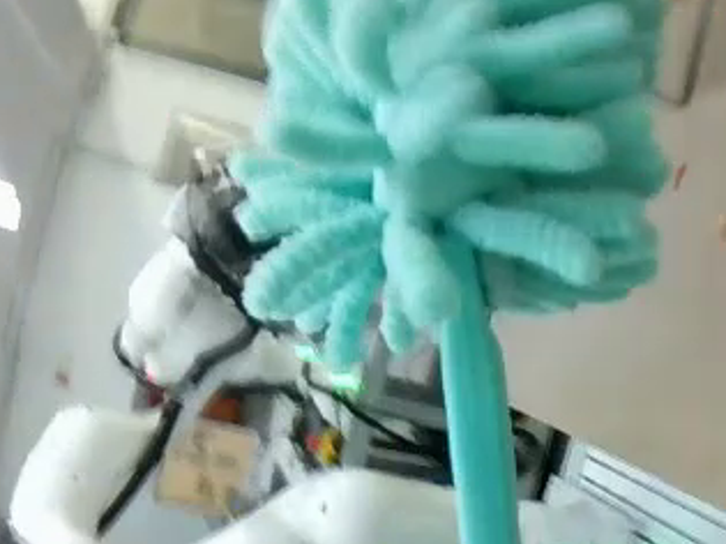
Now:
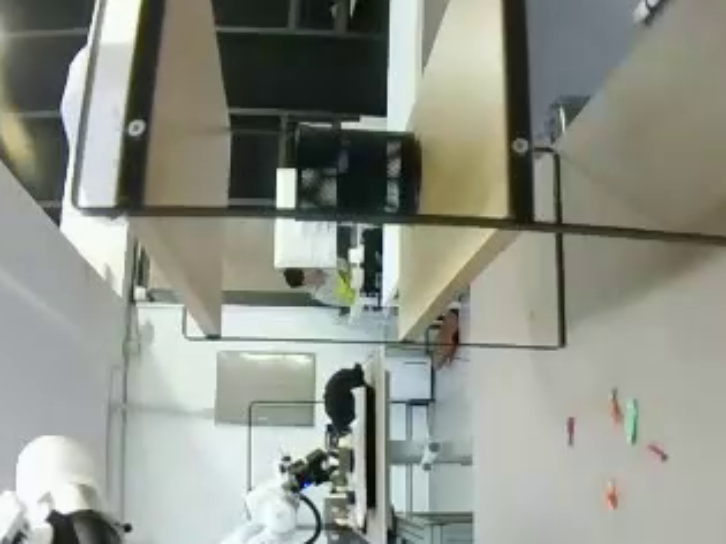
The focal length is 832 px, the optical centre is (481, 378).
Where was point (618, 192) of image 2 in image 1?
out of view
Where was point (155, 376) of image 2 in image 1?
[106, 120]
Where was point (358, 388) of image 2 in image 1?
hidden
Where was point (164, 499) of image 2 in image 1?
[84, 244]
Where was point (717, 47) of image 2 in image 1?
out of view
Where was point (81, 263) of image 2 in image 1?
out of view
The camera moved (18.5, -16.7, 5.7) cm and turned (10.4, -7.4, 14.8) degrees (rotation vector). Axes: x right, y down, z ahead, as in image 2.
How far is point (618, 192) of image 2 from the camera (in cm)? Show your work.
Same point in image 1: out of view, so can't triangulate
Depth ≈ 67.1 cm
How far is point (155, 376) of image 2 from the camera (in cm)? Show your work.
Same point in image 1: (106, 120)
Lens distortion: too large to triangulate
Depth ≈ 599.8 cm
